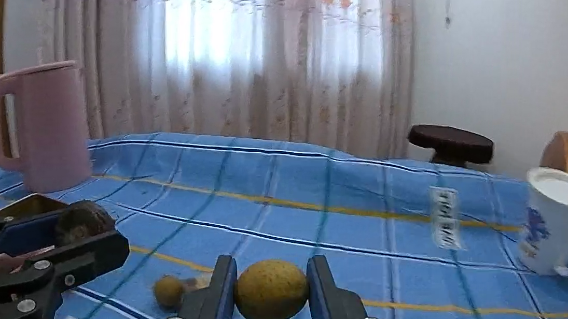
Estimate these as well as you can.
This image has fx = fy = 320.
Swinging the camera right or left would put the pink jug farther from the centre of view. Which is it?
right

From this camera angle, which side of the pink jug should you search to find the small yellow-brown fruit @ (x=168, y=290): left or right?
right

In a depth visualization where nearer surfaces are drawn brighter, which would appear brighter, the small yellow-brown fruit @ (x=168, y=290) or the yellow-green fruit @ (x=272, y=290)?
the yellow-green fruit

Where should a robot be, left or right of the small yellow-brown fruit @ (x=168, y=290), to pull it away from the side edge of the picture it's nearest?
right

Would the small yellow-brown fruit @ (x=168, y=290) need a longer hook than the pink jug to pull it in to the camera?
no

